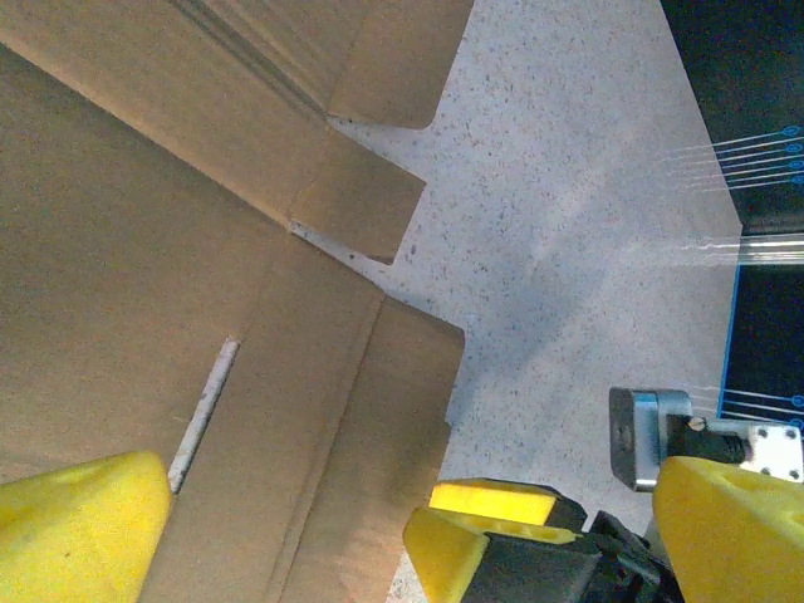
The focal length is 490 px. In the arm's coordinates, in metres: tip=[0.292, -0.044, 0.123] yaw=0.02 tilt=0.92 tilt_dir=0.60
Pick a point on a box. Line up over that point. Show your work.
Box: at (138, 260)
Spot straight below the gripper: (174, 394)
Error right in the picture ≈ -0.012 m
Error up in the picture ≈ 0.046 m
Picture right, in the arm's axes = (cos(yaw), sin(yaw)) = (cos(0.02), sin(0.02)) = (1.000, 0.020)
Picture up, in the arm's axes = (-sin(yaw), cos(yaw)) = (-0.020, 1.000)
Move = error right × picture right + error up × picture up = -0.012 × (1.000, 0.020) + 0.046 × (-0.020, 1.000) = (-0.013, 0.046) m
Target = tip + move = (0.292, -0.044) + (-0.013, 0.046) = (0.279, 0.002) m
Length of the move = √((-0.013)² + 0.046²) = 0.048 m
Lined up already (within 0.02 m)? 0.048 ≥ 0.02, so no
